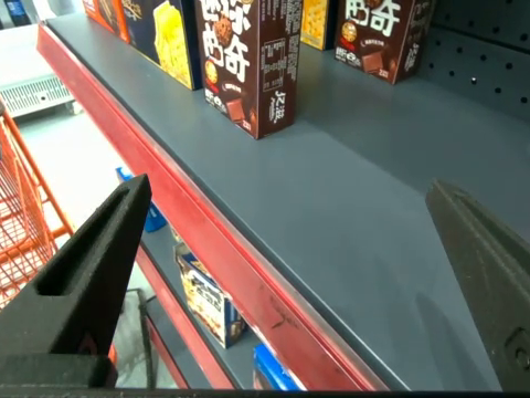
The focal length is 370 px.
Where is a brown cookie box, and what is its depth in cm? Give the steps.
Pixel: (381, 25)
Opposite edges: (337, 33), (422, 42)
Apparent size = √((422 - 337)² + (42 - 33)²) = 85 px
Real size ≈ 10.1 cm
Distance from the camera = focal length · real size / apparent size = 370 · 10.1 / 85 = 44.0 cm
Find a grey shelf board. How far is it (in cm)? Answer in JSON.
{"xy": [317, 188], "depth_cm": 29.5}
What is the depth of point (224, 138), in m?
0.342
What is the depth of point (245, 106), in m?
0.333
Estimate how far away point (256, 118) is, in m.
0.328
